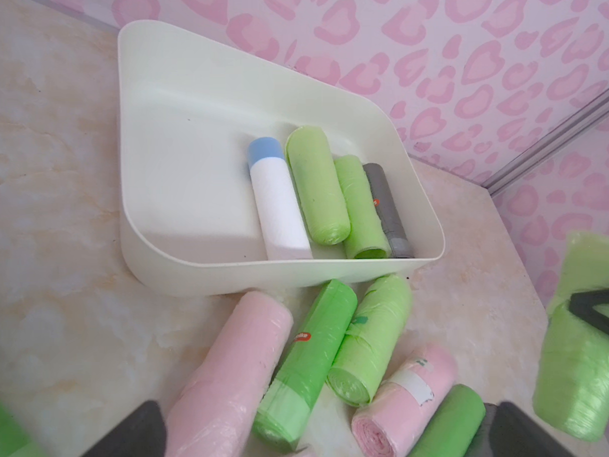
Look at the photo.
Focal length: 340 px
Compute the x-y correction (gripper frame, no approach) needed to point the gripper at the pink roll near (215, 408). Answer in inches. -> Move the gripper 2.9 inches left and 4.5 inches down.
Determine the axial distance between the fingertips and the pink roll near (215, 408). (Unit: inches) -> 3.4 inches.
